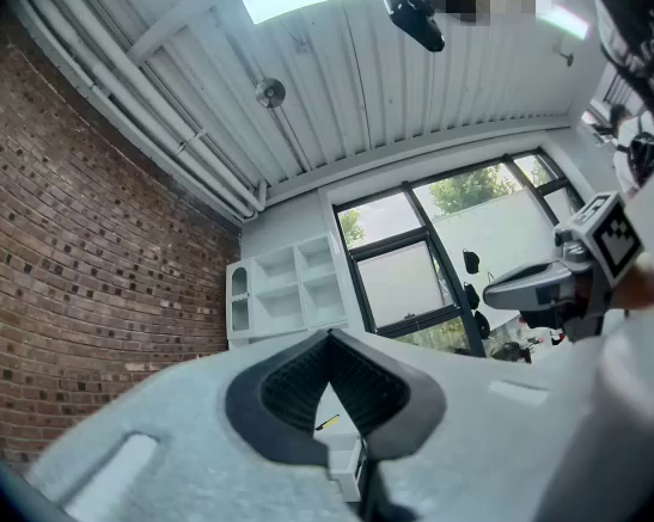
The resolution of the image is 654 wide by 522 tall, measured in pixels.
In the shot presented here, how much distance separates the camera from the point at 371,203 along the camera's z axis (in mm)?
2093

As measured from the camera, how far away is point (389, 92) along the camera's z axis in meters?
1.183

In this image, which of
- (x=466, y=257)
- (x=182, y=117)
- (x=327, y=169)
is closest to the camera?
(x=182, y=117)

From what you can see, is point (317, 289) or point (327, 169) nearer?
point (317, 289)

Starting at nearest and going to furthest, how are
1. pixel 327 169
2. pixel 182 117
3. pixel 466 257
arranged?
1. pixel 182 117
2. pixel 466 257
3. pixel 327 169

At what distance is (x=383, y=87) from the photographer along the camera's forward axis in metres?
1.135

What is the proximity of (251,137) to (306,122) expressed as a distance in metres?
0.548

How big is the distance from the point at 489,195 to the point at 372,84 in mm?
1866

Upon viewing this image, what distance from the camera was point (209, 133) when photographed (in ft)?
4.013

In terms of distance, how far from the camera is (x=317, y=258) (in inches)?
61.90

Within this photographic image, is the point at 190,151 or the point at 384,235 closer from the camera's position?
the point at 190,151

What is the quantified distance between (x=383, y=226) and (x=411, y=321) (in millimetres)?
1059

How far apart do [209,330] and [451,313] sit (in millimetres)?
2067

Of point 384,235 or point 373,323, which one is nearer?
point 373,323

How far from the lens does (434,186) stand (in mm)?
1903

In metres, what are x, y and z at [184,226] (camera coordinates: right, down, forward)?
(-1.193, -0.266, 1.261)

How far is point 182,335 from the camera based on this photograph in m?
1.033

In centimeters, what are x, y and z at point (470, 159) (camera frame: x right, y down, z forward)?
(185.8, -126.7, 172.0)

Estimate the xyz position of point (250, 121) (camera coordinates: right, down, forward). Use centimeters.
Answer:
(-69.2, -123.1, 125.4)

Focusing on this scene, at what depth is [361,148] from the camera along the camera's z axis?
5.827 ft

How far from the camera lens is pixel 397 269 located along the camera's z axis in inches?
71.99

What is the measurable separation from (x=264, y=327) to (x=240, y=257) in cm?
96.5

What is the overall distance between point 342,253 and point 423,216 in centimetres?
96.7
